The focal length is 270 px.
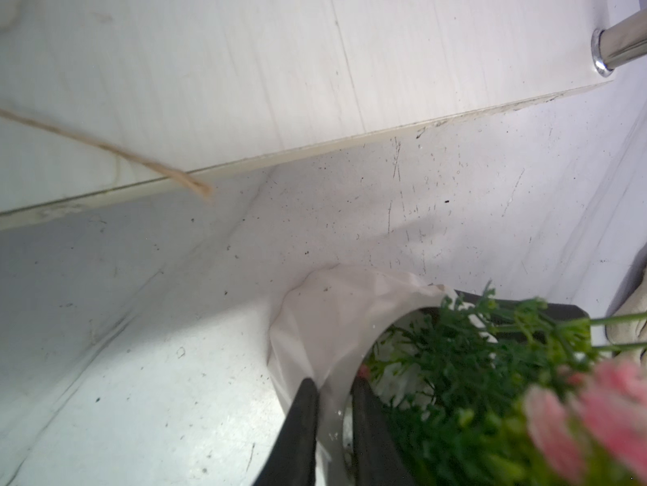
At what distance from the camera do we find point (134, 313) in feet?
0.444

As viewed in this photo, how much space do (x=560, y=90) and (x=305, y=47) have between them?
17.0 centimetres

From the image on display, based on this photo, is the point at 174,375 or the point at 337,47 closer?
the point at 337,47

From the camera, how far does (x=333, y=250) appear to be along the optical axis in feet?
0.569

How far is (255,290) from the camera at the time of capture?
6.13 inches

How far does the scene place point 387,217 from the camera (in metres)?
0.189

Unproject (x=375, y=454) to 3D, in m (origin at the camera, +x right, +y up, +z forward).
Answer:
(0.012, -0.047, 0.065)

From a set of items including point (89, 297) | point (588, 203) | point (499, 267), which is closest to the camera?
point (89, 297)

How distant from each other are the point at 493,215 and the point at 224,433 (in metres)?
0.247

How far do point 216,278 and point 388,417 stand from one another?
104 millimetres

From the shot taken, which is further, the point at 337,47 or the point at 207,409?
the point at 207,409

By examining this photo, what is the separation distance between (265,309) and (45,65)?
121 mm

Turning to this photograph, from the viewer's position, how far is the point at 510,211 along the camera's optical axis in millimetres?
239

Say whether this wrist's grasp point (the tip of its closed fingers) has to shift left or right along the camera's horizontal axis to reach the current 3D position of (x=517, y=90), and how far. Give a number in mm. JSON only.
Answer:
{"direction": "right", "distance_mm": 104}

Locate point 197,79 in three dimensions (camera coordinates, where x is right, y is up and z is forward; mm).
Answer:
(-39, 48, 87)

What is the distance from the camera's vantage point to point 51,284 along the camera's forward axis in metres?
0.125

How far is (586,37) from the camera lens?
174 millimetres

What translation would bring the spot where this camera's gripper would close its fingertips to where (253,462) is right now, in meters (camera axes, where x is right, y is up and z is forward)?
(-0.044, -0.064, 0.059)

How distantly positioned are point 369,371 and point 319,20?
0.125 m

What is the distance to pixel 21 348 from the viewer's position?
121 mm

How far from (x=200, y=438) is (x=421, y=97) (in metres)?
0.190

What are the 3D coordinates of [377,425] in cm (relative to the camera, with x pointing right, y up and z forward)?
(1.4, -4.5, 7.2)

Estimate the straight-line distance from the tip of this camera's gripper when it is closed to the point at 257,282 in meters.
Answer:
0.079

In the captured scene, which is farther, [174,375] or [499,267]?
[499,267]

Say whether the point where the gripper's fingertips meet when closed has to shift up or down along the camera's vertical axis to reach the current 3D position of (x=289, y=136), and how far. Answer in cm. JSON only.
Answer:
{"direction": "up", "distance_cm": 8.5}

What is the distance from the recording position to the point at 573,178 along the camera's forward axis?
27.9 cm

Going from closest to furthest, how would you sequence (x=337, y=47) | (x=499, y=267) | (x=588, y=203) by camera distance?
(x=337, y=47), (x=499, y=267), (x=588, y=203)
